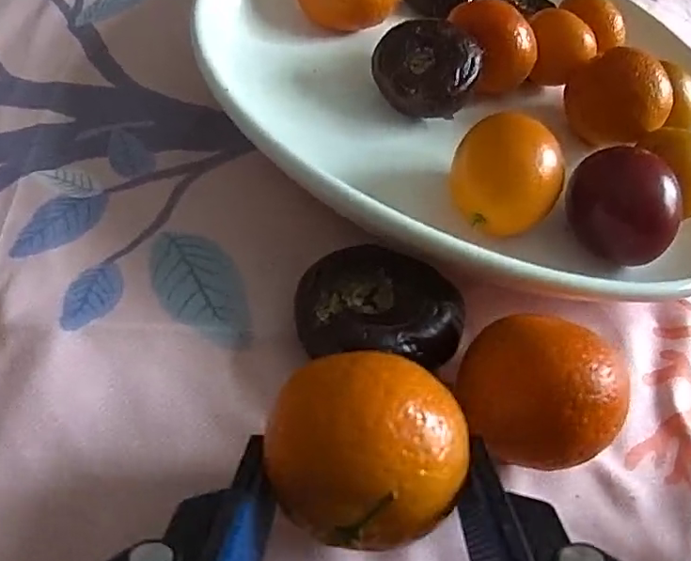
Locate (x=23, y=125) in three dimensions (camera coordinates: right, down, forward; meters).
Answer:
(-0.124, -0.061, 0.193)

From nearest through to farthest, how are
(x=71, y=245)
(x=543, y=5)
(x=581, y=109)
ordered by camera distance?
1. (x=71, y=245)
2. (x=581, y=109)
3. (x=543, y=5)

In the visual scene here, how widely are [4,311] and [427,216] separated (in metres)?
0.134

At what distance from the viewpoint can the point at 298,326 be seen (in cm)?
15.2

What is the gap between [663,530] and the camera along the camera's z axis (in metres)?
0.139

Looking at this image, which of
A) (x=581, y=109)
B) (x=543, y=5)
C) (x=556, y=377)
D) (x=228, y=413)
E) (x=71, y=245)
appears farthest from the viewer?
(x=543, y=5)

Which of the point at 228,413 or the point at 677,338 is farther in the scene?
the point at 677,338

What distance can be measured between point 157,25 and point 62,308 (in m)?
0.152

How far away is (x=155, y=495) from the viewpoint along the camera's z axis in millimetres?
128

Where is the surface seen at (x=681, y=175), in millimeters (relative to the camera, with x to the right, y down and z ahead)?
(122, -40, 184)

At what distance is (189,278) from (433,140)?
0.339ft

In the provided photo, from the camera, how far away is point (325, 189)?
0.487ft

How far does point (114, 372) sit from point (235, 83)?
97mm

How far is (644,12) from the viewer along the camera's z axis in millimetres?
272

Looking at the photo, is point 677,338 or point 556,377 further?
point 677,338

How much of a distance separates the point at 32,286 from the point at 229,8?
0.130 m

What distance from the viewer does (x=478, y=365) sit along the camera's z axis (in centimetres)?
13.3

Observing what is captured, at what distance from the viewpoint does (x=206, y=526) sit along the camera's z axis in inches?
3.48

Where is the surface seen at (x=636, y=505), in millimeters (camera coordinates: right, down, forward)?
(85, 65, 144)

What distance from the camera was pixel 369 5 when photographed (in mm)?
225

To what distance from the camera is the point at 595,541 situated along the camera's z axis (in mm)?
136

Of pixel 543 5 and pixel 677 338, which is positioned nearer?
pixel 677 338

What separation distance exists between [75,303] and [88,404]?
1.26 inches
